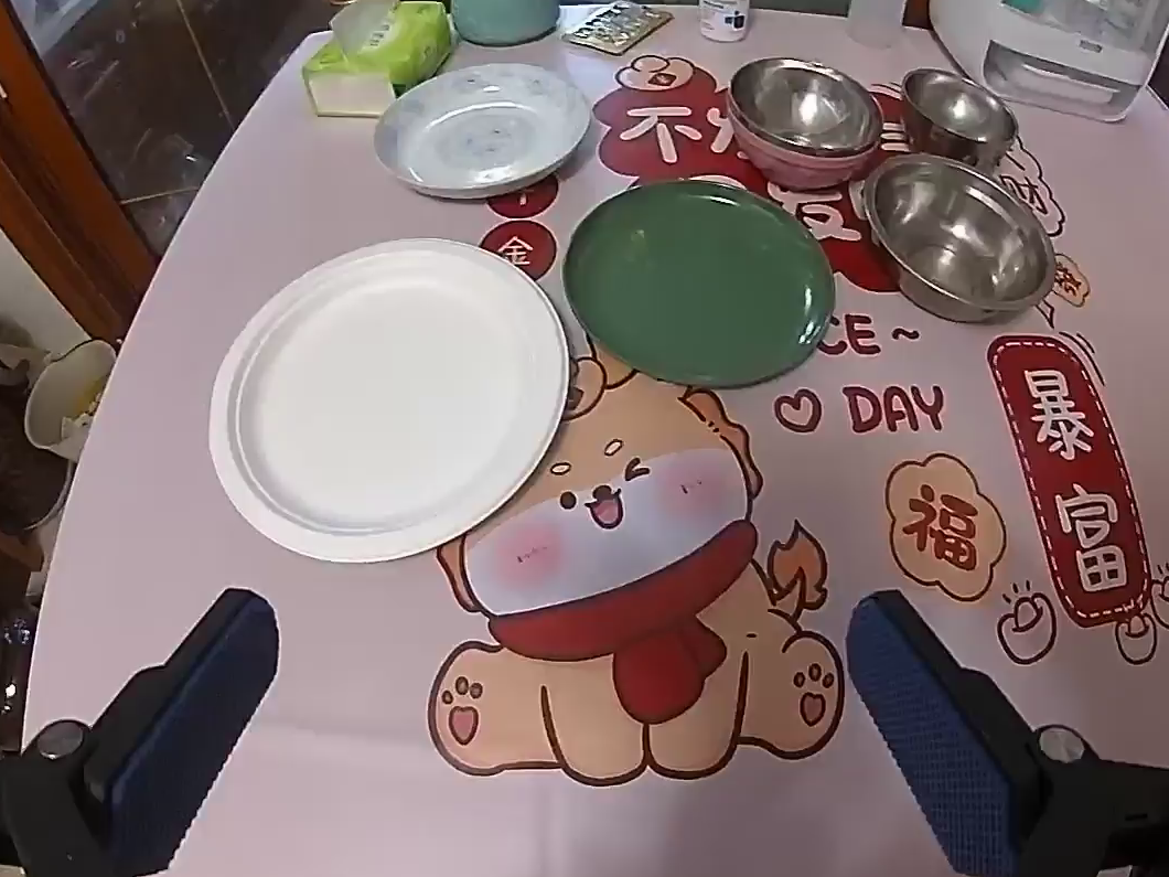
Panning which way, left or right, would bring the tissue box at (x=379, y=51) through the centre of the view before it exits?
left
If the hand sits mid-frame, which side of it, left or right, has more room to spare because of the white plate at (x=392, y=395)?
right
